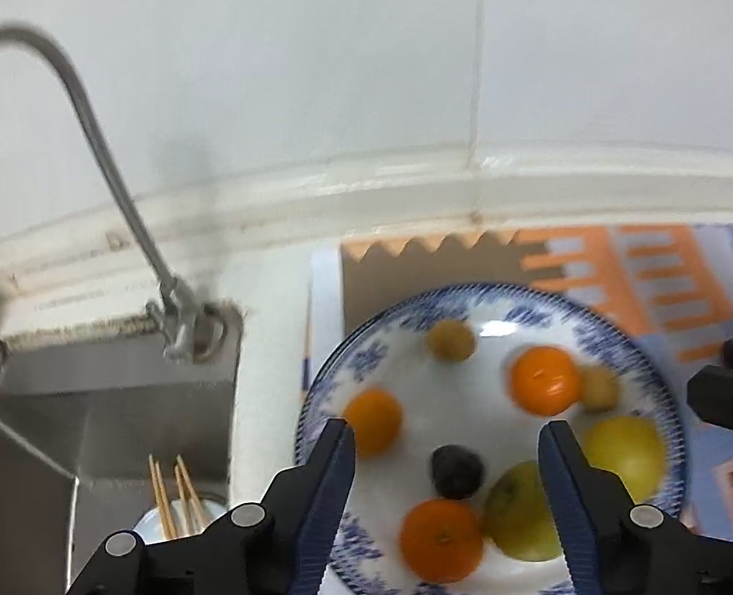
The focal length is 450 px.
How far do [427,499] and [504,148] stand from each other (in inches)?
10.04

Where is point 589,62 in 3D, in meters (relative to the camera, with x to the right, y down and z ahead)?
(0.150, -0.170, 0.261)

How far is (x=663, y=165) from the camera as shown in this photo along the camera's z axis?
0.32 m

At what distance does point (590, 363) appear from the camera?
0.807 ft

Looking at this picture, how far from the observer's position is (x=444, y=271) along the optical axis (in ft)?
1.03

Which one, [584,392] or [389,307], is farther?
[389,307]

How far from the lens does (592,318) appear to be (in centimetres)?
26.0

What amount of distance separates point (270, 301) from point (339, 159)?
0.378 feet

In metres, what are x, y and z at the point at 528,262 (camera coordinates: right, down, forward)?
(0.117, -0.026, 0.313)

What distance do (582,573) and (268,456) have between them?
208mm

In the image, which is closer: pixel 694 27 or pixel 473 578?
pixel 473 578

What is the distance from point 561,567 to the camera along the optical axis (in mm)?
177

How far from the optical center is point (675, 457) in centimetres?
19.3

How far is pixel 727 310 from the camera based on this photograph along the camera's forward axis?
263 millimetres

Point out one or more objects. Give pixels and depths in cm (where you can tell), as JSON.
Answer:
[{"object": "steel sink", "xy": [48, 426]}, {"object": "dark fruit", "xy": [456, 471], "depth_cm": 19.9}, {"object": "blue-and-white plate", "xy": [378, 580], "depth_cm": 18.3}]

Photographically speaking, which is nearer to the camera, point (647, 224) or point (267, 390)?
point (267, 390)

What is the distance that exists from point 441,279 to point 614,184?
0.17 metres

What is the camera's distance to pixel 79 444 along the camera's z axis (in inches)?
15.01
